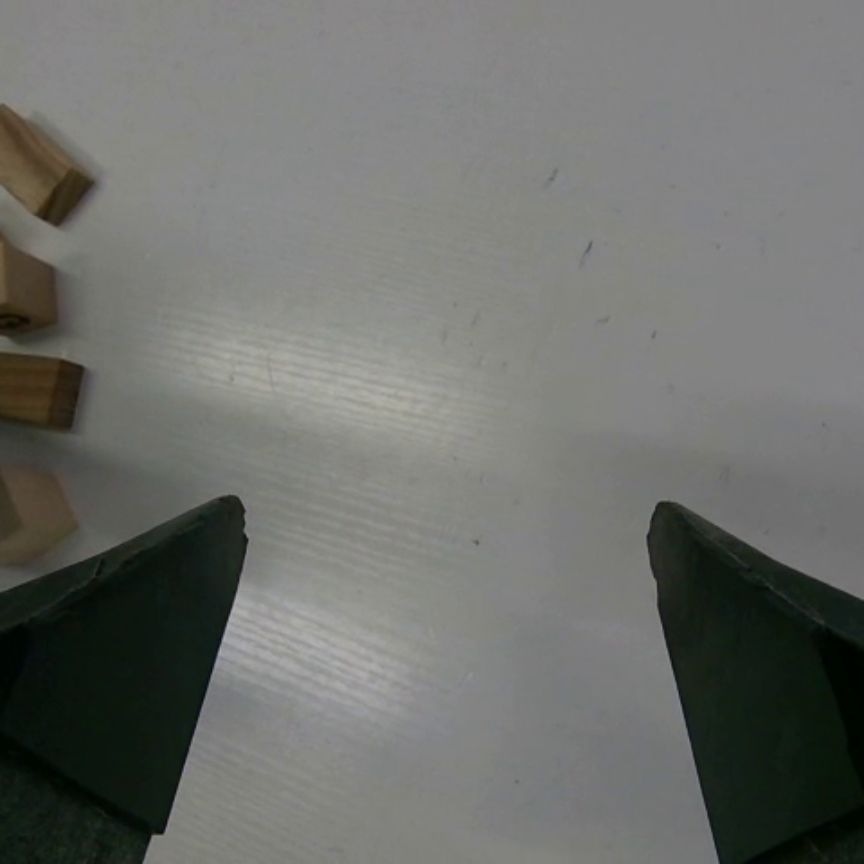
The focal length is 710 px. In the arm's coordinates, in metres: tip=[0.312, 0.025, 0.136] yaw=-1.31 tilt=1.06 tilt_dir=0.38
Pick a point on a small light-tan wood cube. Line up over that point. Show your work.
Small light-tan wood cube: pixel (0, 287)
Going straight down, the gripper lands at: (529, 532)
Error right in the picture ≈ -0.225 m
Error up in the picture ≈ 0.106 m
Picture right, in the arm's axes = (cos(yaw), sin(yaw)) = (cos(-1.31), sin(-1.31)) = (0.258, -0.966)
Picture up, in the arm's axes = (-sin(yaw), cos(yaw)) = (0.966, 0.258)
Move = error right · picture right + error up · picture up = -0.225 · (0.258, -0.966) + 0.106 · (0.966, 0.258) = (0.044, 0.245) m
Goal = tip + move = (0.312, 0.025) + (0.044, 0.245) = (0.356, 0.270) m
Length of the move = √(0.044² + 0.245²) = 0.249 m
Lined up before the move (within 0.02 m)? 0.249 ≥ 0.02, so no
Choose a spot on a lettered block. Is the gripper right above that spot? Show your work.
Lettered block: pixel (13, 513)
Going straight down, the gripper lands at: (529, 532)
Error right in the picture ≈ -0.208 m
Error up in the picture ≈ 0.008 m
Picture right, in the arm's axes = (cos(yaw), sin(yaw)) = (cos(-1.31), sin(-1.31)) = (0.258, -0.966)
Picture up, in the arm's axes = (-sin(yaw), cos(yaw)) = (0.966, 0.258)
Move = error right · picture right + error up · picture up = -0.208 · (0.258, -0.966) + 0.008 · (0.966, 0.258) = (-0.046, 0.203) m
Goal = tip + move = (0.312, 0.025) + (-0.046, 0.203) = (0.266, 0.228) m
Length of the move = √((-0.046)² + 0.203²) = 0.208 m
Lined up (within 0.02 m)? 0.208 ≥ 0.02, so no
